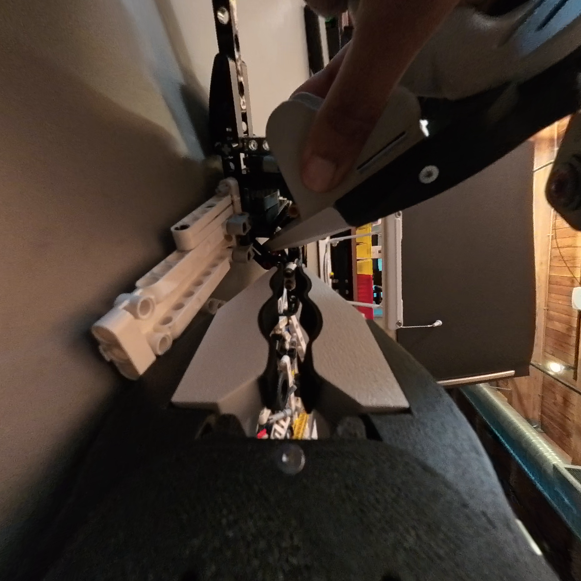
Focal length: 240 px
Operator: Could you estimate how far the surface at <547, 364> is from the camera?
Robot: About 336.7 cm from the camera.
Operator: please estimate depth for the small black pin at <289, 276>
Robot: 14.2 cm.
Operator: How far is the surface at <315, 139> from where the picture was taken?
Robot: It's about 9.5 cm away.
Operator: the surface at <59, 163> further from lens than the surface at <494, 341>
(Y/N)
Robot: N.
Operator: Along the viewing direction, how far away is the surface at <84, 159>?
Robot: Close to 6.8 cm.
